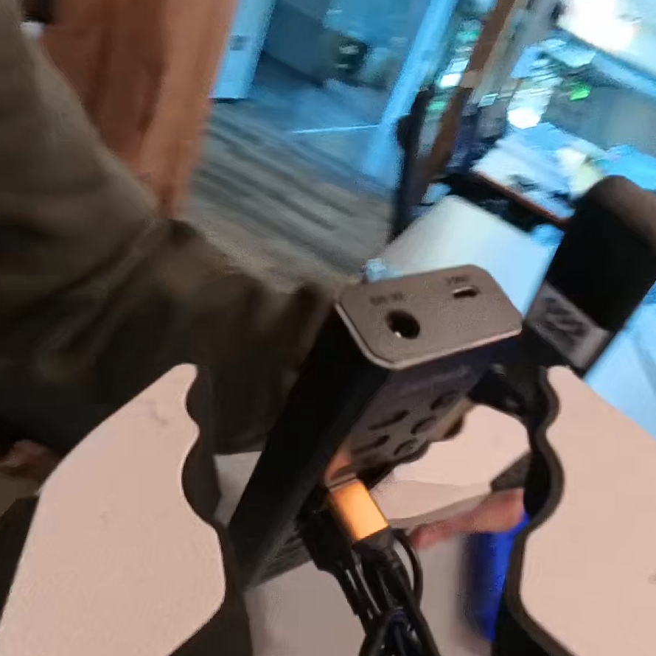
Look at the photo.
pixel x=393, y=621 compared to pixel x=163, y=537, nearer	Pixel x=163, y=537
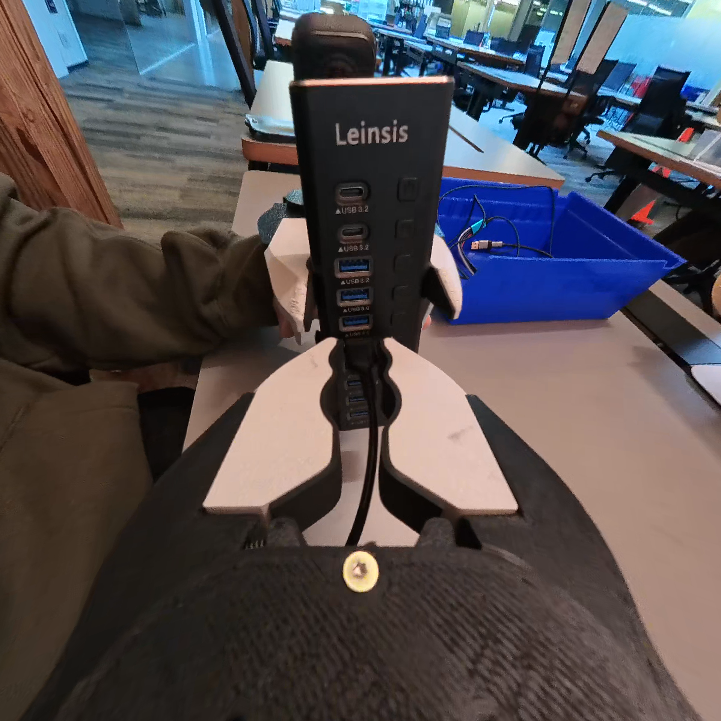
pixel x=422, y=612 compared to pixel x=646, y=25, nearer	Pixel x=422, y=612
